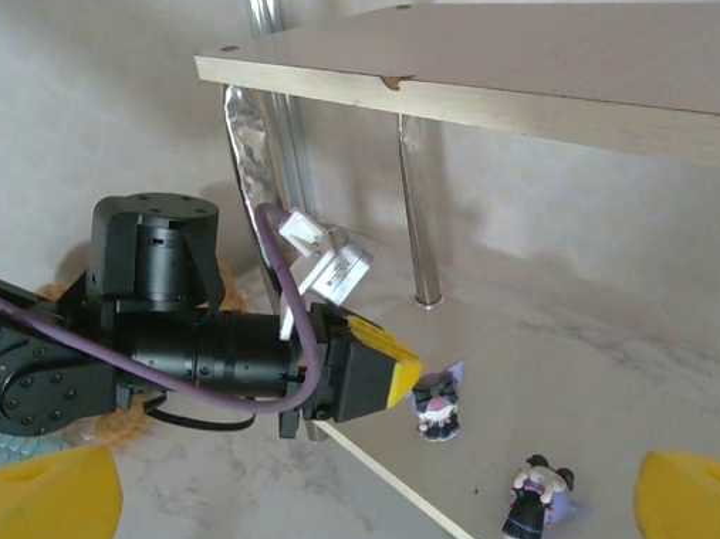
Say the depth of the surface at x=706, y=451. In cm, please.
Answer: 38.2 cm
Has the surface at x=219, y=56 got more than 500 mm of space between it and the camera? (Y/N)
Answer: N
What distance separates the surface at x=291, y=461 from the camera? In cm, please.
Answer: 50.9 cm
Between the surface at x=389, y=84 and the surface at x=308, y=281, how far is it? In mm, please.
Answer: 142 mm
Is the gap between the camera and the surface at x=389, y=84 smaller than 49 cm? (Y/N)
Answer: Y
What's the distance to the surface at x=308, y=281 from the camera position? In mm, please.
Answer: 342 mm
